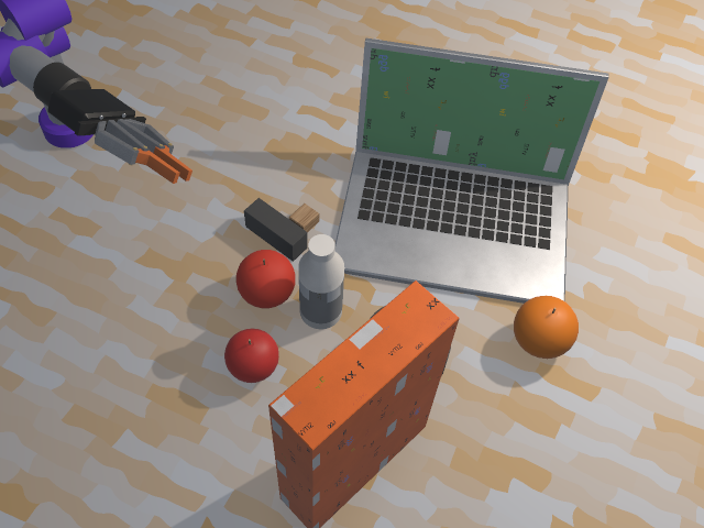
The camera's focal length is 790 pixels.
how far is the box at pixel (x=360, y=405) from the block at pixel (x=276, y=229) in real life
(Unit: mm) 422 millimetres
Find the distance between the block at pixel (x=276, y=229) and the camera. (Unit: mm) 1040 millimetres
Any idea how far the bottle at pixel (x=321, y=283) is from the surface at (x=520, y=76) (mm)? 373 millimetres
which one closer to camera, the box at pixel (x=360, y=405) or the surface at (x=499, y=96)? the box at pixel (x=360, y=405)
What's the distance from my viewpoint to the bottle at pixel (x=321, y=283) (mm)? 915 millimetres
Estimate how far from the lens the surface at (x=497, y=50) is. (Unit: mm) 1298 millimetres
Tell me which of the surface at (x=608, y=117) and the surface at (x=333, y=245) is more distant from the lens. the surface at (x=608, y=117)
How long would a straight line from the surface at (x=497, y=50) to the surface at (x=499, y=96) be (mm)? 294 millimetres
